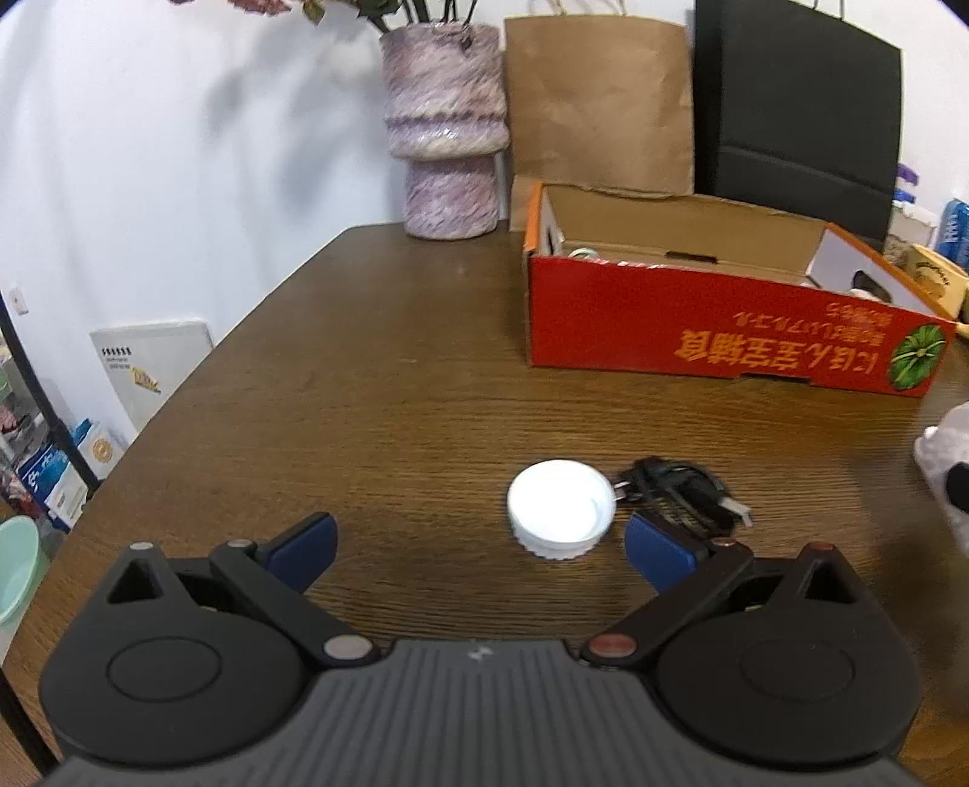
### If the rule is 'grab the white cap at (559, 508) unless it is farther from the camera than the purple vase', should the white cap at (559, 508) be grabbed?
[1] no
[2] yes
[2] yes

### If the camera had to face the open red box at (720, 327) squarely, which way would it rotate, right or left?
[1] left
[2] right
[2] right

